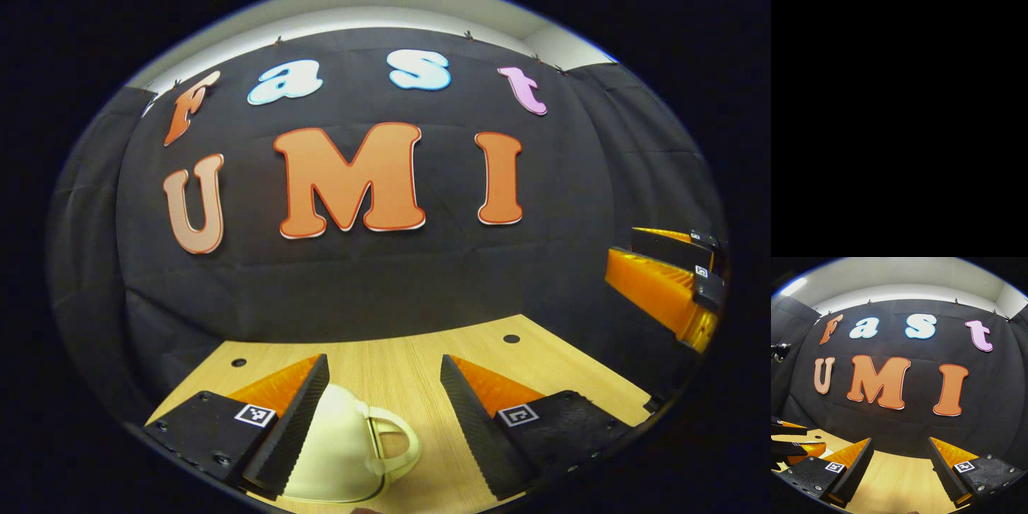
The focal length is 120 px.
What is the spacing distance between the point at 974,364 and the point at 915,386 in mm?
359

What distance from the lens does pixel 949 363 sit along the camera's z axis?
0.554m

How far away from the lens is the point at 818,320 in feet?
3.014

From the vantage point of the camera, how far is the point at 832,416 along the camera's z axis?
0.687 m

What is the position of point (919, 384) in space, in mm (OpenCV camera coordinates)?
(103, -5, 576)

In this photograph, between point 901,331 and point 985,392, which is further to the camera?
point 901,331

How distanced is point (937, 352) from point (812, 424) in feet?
3.593

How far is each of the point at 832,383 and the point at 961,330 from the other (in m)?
0.929

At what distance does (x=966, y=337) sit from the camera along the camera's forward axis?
543 millimetres

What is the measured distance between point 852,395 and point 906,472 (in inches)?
23.27

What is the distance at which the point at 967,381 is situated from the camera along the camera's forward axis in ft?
1.733

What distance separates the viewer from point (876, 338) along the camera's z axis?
667 mm

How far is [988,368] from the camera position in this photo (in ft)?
1.650

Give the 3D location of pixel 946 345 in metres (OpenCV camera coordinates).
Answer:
(0.260, -0.252, 0.565)

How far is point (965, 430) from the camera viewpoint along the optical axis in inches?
19.94

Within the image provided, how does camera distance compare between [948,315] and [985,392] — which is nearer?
[985,392]

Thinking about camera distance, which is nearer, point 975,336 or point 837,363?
point 975,336

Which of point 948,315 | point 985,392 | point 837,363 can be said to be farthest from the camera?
point 837,363

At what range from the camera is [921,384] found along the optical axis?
57.5 centimetres

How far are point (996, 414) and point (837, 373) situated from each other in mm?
1063

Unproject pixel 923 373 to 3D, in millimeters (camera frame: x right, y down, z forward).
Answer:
(124, -72, 577)

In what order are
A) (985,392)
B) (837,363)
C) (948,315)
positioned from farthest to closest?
(837,363), (948,315), (985,392)

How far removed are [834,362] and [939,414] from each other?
78.6 cm
